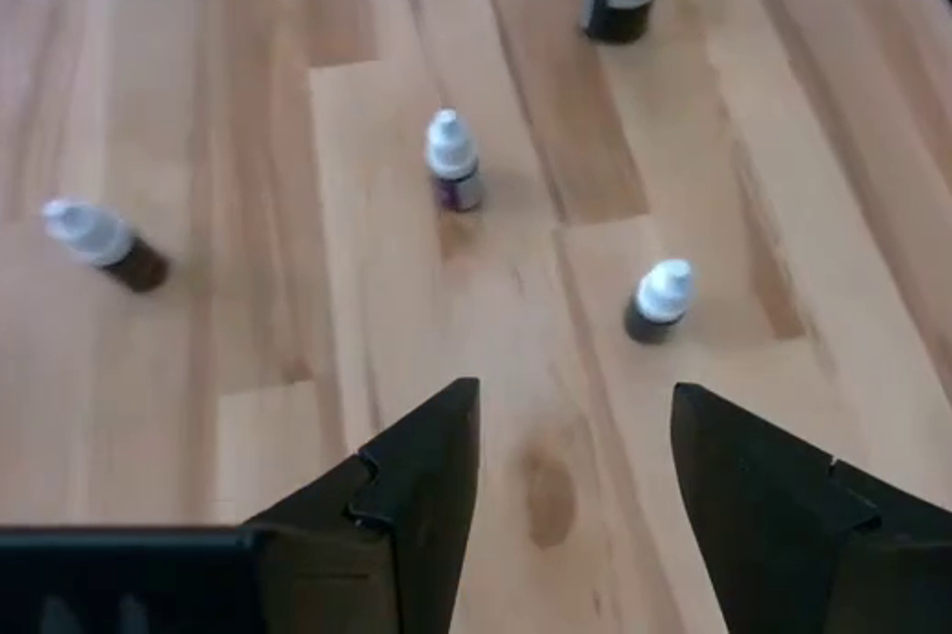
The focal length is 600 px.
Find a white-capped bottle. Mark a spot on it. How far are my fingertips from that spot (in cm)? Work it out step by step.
Where the fingertips would meet: pixel (588, 412), depth ≈ 11.0 cm
White-capped bottle: pixel (453, 158), depth ≈ 21.3 cm
Forward = object depth - fingertip depth = 21.3 - 11.0 = 10.3 cm
Right of the fingertips ≈ -3.9 cm
Down from the fingertips ≈ -7.2 cm
Total distance = √(forward² + right² + down²) = √(10.3² + (-3.9)² + (-7.2)²) = 13.2 cm
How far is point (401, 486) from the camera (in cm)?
6.6
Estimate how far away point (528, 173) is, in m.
0.251
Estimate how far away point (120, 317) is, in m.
0.221
